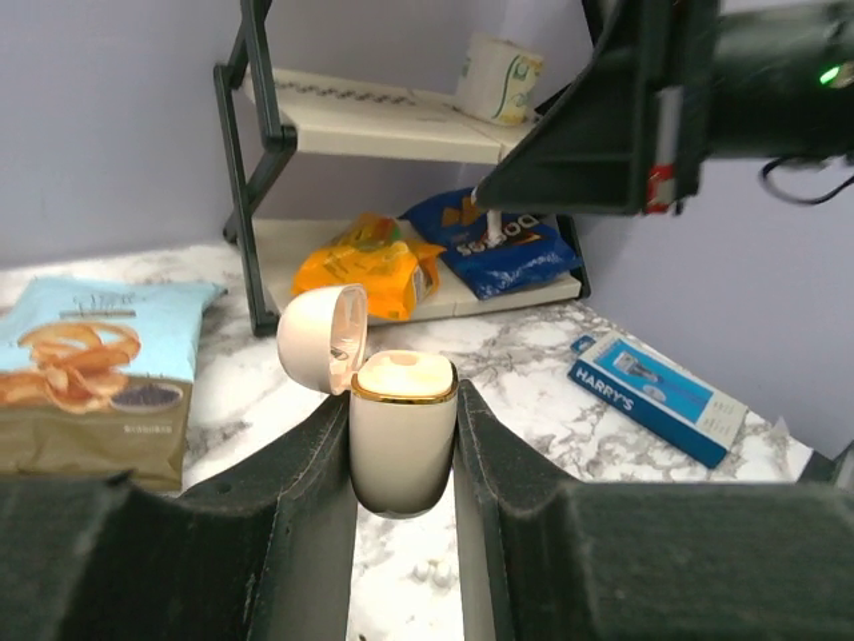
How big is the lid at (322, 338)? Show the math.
True size ≈ 2.4 cm
Opposite edges: (322, 287), (322, 390)
Size in pixels = 390 - 287 = 103 px
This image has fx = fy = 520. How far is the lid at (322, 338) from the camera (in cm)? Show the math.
Distance = focal length × true size / size in pixels = 520 × 2.4 / 103 = 12.1 cm
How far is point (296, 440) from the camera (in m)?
0.096
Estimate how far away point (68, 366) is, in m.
0.425
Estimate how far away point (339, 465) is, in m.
0.086
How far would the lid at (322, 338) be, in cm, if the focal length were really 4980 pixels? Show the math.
Distance = focal length × true size / size in pixels = 4980 × 2.4 / 103 = 116.0 cm
